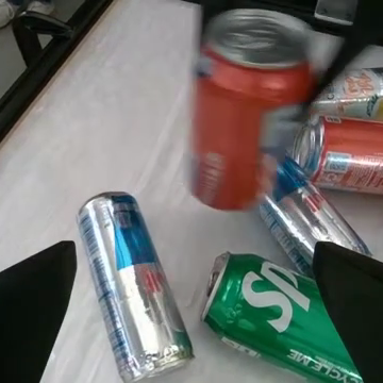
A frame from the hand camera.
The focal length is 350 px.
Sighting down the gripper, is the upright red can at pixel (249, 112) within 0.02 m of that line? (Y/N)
N
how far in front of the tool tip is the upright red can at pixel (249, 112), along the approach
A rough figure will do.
3 in
